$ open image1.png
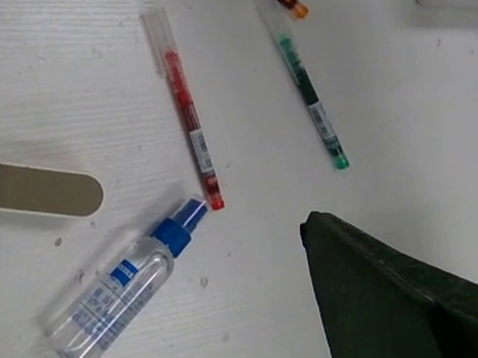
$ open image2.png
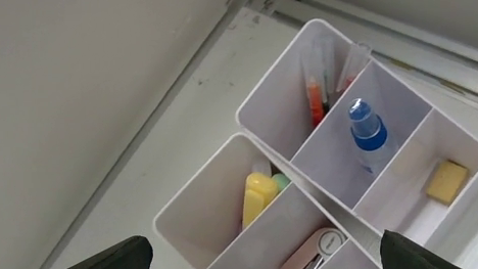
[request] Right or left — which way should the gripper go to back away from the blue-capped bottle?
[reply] left
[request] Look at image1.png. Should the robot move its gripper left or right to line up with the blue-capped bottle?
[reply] left
